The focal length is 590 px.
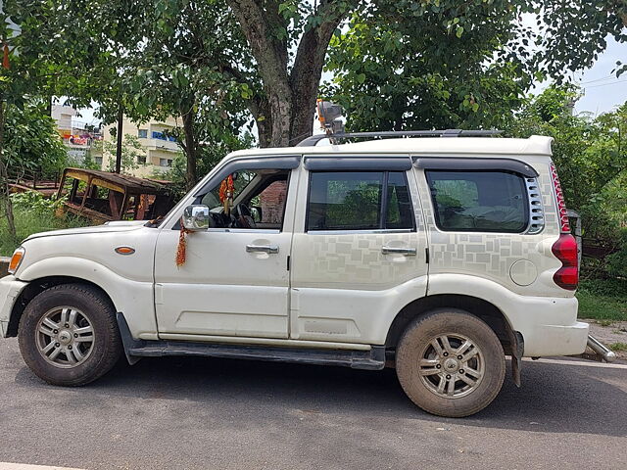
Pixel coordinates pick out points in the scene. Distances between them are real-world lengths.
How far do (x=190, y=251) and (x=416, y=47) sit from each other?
5714mm

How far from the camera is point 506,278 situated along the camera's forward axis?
4.25 metres

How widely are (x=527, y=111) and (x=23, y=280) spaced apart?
10.2m

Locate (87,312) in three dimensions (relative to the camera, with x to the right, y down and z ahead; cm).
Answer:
(-179, 62, 466)

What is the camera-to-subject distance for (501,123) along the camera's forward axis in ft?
31.8

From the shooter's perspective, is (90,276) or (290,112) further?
(290,112)

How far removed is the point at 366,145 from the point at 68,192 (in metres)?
11.5

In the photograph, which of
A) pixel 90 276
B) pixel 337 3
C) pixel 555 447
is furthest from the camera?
pixel 337 3

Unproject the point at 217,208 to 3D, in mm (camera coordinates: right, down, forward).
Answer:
(-792, -221, 4824)

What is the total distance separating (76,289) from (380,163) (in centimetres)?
262

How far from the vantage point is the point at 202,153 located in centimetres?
1544

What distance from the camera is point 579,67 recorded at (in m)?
9.12

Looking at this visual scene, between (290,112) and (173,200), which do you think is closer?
(290,112)

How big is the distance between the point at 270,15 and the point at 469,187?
5373mm

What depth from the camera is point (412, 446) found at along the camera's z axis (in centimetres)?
384

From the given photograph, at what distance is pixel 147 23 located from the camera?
966 centimetres

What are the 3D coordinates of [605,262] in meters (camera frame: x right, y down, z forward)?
(4.92, 0.47, 9.88)

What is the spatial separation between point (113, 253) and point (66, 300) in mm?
534

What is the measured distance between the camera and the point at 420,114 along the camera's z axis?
9812mm

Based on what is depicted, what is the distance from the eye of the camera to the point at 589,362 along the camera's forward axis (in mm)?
6000

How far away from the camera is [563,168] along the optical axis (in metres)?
10.2

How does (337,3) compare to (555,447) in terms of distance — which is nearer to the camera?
(555,447)

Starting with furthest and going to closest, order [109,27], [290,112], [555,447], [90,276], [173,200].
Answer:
1. [173,200]
2. [109,27]
3. [290,112]
4. [90,276]
5. [555,447]
